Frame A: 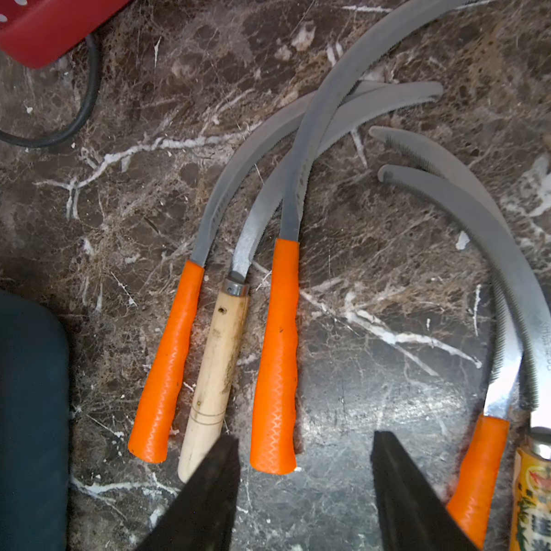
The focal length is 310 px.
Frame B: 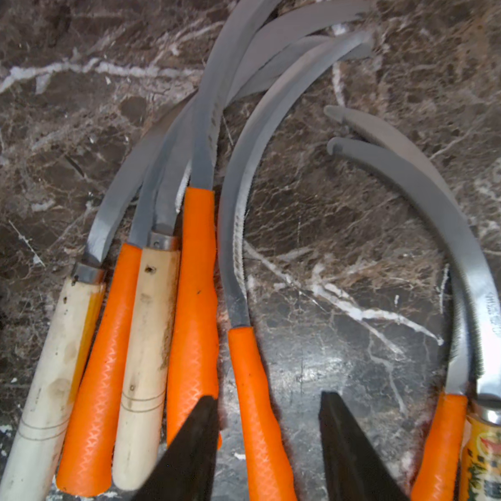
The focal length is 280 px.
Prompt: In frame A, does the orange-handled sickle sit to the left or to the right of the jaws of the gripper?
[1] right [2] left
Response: [2] left

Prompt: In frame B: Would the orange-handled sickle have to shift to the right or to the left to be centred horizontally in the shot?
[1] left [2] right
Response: [1] left

